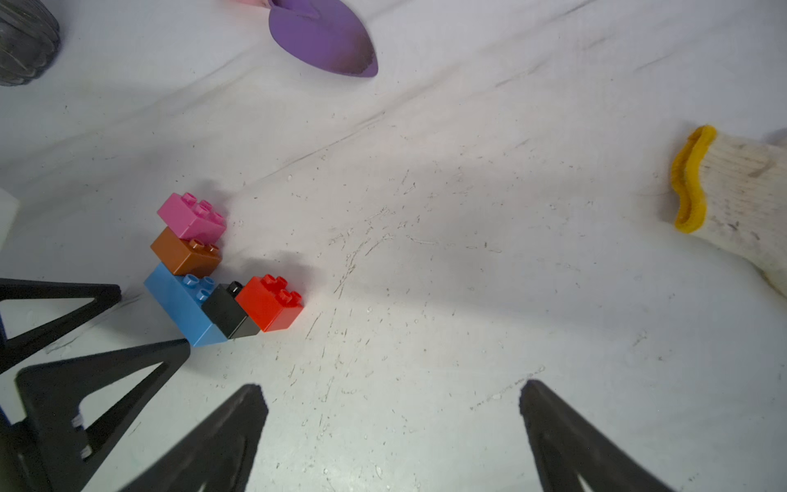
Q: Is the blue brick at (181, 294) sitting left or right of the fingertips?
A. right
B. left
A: B
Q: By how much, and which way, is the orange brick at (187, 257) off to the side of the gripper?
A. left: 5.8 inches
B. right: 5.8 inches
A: A
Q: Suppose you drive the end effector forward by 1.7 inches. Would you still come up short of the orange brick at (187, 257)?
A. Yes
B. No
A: A
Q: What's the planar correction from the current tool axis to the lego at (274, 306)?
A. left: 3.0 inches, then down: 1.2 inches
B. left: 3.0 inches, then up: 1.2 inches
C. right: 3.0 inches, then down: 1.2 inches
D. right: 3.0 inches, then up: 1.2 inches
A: A
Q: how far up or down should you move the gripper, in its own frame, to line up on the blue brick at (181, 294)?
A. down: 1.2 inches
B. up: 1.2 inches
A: A
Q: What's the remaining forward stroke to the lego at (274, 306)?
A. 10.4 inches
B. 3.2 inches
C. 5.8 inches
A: B
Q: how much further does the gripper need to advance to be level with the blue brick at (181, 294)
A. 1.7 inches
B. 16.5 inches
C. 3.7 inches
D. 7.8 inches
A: C
